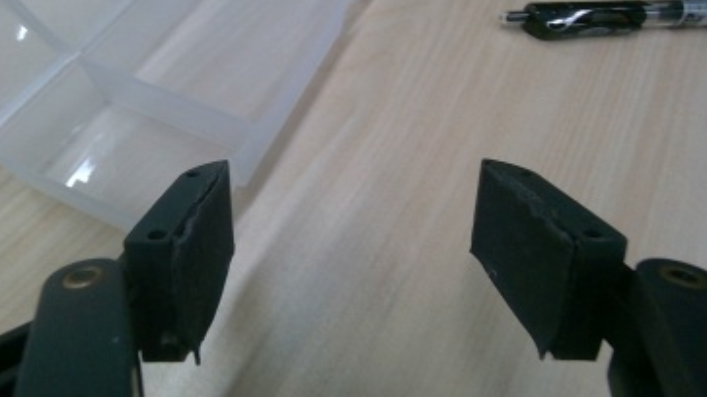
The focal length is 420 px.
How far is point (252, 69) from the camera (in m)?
0.170
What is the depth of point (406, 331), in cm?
12.1
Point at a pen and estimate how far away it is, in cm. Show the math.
Location: (556, 22)
Edge pixels: (613, 2), (614, 33)
Span in pixels = sqrt((614 - 613)**2 + (33 - 2)**2) = 31 px
Actual span ~ 1.3 cm
Distance from the camera = focal length * actual span / span in pixels = 420 * 1.3 / 31 = 17.6 cm
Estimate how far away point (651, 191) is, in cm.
14.6
